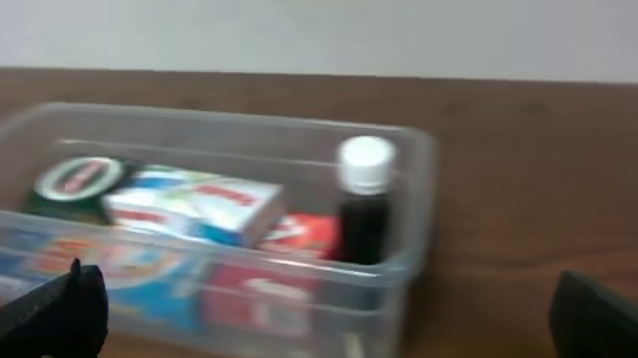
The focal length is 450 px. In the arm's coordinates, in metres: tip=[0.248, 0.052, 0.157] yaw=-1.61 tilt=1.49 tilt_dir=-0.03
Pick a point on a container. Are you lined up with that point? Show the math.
Container: at (228, 147)
Going straight down, the gripper lands: below the picture
Error right in the picture ~ -0.085 m
Error up in the picture ~ 0.223 m
Picture right, in the arm's axes = (cos(yaw), sin(yaw)) = (cos(-1.61), sin(-1.61)) = (-0.039, -0.999)
Picture up, in the arm's axes = (-sin(yaw), cos(yaw)) = (0.999, -0.039)
Move = error right * picture right + error up * picture up = -0.085 * (-0.039, -0.999) + 0.223 * (0.999, -0.039) = (0.226, 0.076) m
Goal = tip + move = (0.248, 0.052) + (0.226, 0.076) = (0.474, 0.128) m
Length of the move = sqrt(0.226**2 + 0.076**2) = 0.238 m
Lined up (within 0.02 m)? 0.238 >= 0.02, so no
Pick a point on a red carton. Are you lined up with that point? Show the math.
Red carton: at (265, 303)
Going straight down, the gripper lands: below the picture
Error right in the picture ~ -0.044 m
Error up in the picture ~ 0.095 m
Picture right, in the arm's axes = (cos(yaw), sin(yaw)) = (cos(-1.61), sin(-1.61)) = (-0.039, -0.999)
Picture up, in the arm's axes = (-sin(yaw), cos(yaw)) = (0.999, -0.039)
Move = error right * picture right + error up * picture up = -0.044 * (-0.039, -0.999) + 0.095 * (0.999, -0.039) = (0.097, 0.040) m
Goal = tip + move = (0.248, 0.052) + (0.097, 0.040) = (0.345, 0.092) m
Length of the move = sqrt(0.097**2 + 0.040**2) = 0.105 m
Lined up (within 0.02 m)? 0.105 >= 0.02, so no
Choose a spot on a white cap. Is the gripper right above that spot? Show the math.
White cap: at (366, 151)
Going straight down, the gripper lands: below the picture
Error right in the picture ~ 0.015 m
Error up in the picture ~ 0.145 m
Picture right, in the arm's axes = (cos(yaw), sin(yaw)) = (cos(-1.61), sin(-1.61)) = (-0.039, -0.999)
Picture up, in the arm's axes = (-sin(yaw), cos(yaw)) = (0.999, -0.039)
Move = error right * picture right + error up * picture up = 0.015 * (-0.039, -0.999) + 0.145 * (0.999, -0.039) = (0.144, -0.021) m
Goal = tip + move = (0.248, 0.052) + (0.144, -0.021) = (0.392, 0.031) m
Length of the move = sqrt(0.144**2 + (-0.021)**2) = 0.146 m
Lined up (within 0.02 m)? 0.146 >= 0.02, so no
